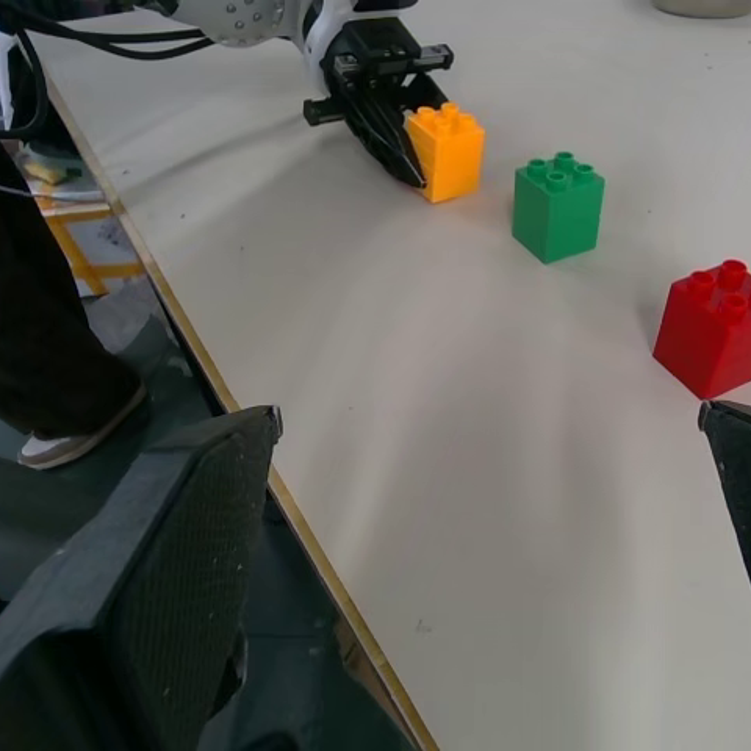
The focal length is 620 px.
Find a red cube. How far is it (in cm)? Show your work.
Pixel: (723, 327)
Edge pixels: (688, 390), (745, 266)
Apparent size = √((745 - 688)² + (390 - 266)²) = 136 px
Actual size ≈ 5.1 cm
Distance from the camera = focal length × actual size / apparent size = 620 × 5.1 / 136 = 23.2 cm
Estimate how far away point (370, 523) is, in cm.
20.6
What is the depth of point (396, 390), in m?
0.249
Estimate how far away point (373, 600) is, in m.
0.188
